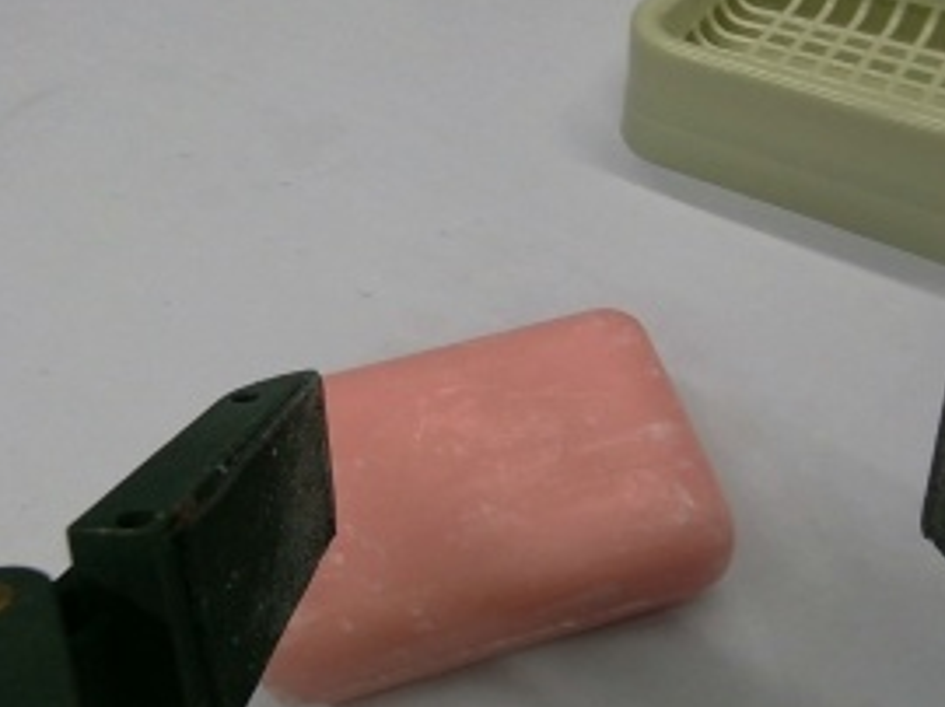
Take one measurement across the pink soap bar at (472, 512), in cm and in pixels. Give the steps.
Physical size: about 5.3 cm
Opposite edges: (426, 355), (513, 650)
Size in the image = sqrt((513 - 426)^2 + (650 - 355)^2) = 308 px
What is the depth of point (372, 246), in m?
0.20
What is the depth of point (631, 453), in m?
0.12
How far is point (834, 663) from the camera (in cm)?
12.8
